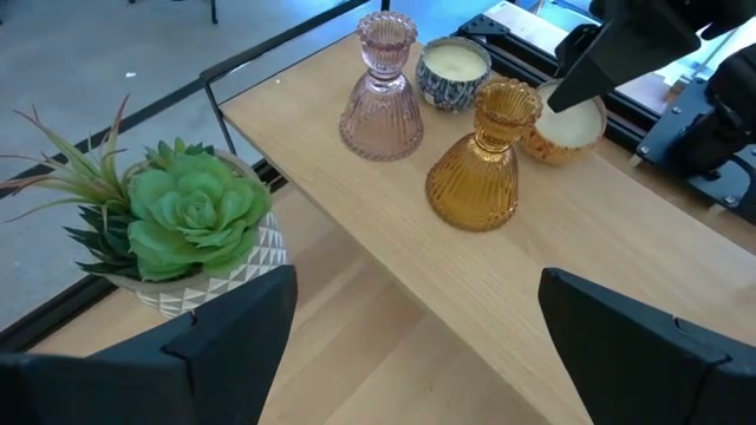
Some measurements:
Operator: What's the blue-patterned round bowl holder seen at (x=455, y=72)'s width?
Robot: The blue-patterned round bowl holder seen at (x=455, y=72) measures 6.0 centimetres across.
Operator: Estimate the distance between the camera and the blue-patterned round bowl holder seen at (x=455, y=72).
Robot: The blue-patterned round bowl holder seen at (x=455, y=72) appears at a camera distance of 31.7 centimetres.
